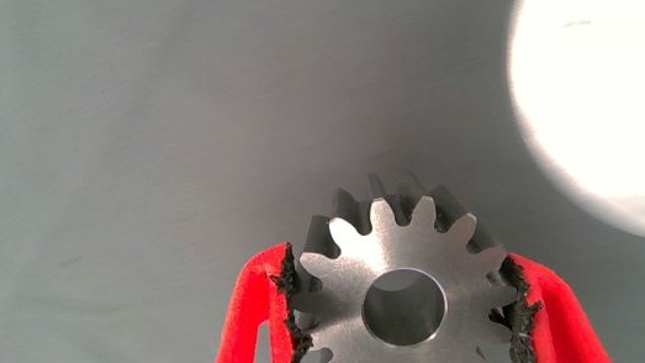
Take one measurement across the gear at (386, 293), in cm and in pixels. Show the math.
Real size: about 3.5 cm
Opposite edges: (306, 281), (498, 310)
Size in the image = sqrt((498 - 306)^2 + (310 - 281)^2) = 194 px
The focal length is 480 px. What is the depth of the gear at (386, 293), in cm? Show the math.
Depth = focal length * real size / size in the image = 480 * 3.5 / 194 = 8.7 cm
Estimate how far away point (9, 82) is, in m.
0.18
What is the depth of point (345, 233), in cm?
8.3
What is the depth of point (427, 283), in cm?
9.1
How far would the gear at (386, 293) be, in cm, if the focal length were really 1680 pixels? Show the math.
Depth = focal length * real size / size in the image = 1680 * 3.5 / 194 = 30.3 cm
